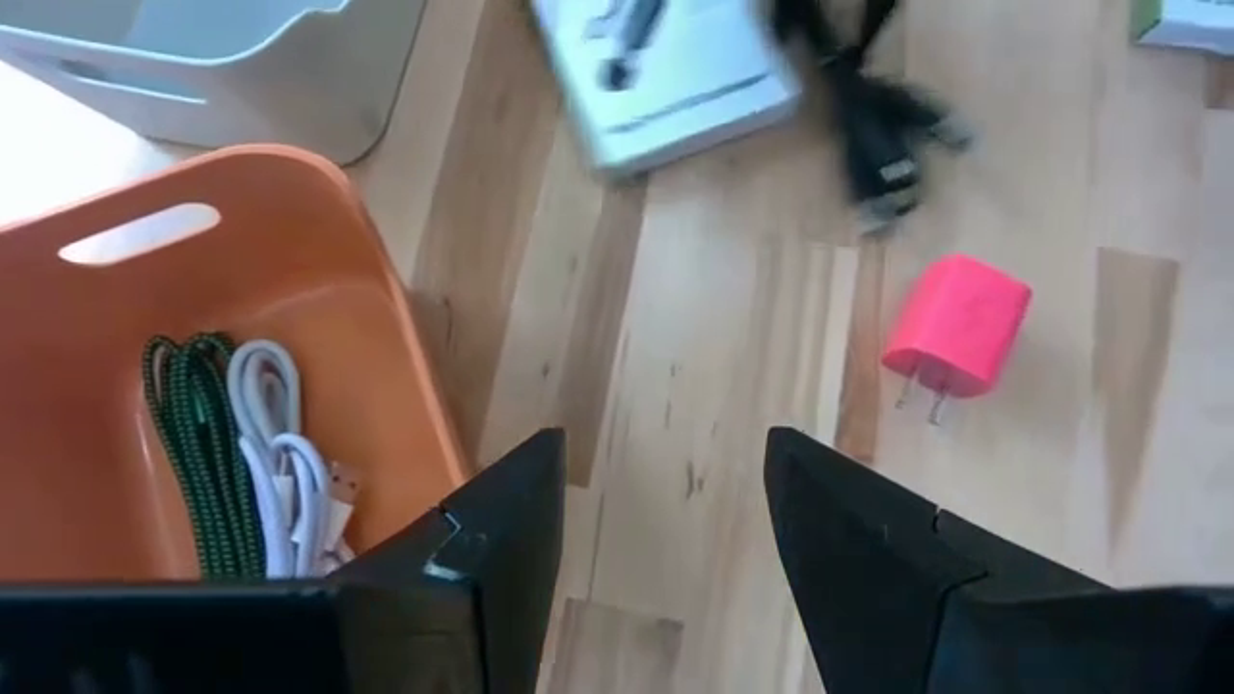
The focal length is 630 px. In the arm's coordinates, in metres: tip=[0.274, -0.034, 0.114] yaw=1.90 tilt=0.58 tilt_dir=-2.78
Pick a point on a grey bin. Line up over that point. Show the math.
Grey bin: at (216, 74)
Going straight down, the gripper lands at: (659, 481)
Gap right in the image ≈ -0.134 m
Gap up in the image ≈ 0.120 m
Image right, in the arm's axes = (cos(yaw), sin(yaw)) = (cos(1.90), sin(1.90)) = (-0.323, 0.946)
Image up, in the arm's axes = (-sin(yaw), cos(yaw)) = (-0.946, -0.323)
Move = gap right × image right + gap up × image up = -0.134 × (-0.323, 0.946) + 0.120 × (-0.946, -0.323) = (-0.070, -0.166) m
Target = tip + move = (0.274, -0.034) + (-0.070, -0.166) = (0.204, -0.200) m
Distance to move = √((-0.070)² + (-0.166)²) = 0.180 m
Lined up before the move (within 0.02 m)? 0.180 ≥ 0.02, so no
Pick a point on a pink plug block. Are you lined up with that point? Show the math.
Pink plug block: at (957, 328)
Going straight down, the gripper lands at: (659, 481)
Gap right in the image ≈ 0.103 m
Gap up in the image ≈ 0.050 m
Image right, in the arm's axes = (cos(yaw), sin(yaw)) = (cos(1.90), sin(1.90)) = (-0.323, 0.946)
Image up, in the arm's axes = (-sin(yaw), cos(yaw)) = (-0.946, -0.323)
Move = gap right × image right + gap up × image up = 0.103 × (-0.323, 0.946) + 0.050 × (-0.946, -0.323) = (-0.081, 0.081) m
Target = tip + move = (0.274, -0.034) + (-0.081, 0.081) = (0.193, 0.047) m
Distance to move = √((-0.081)² + 0.081²) = 0.115 m
Lined up (within 0.02 m)? 0.115 ≥ 0.02, so no
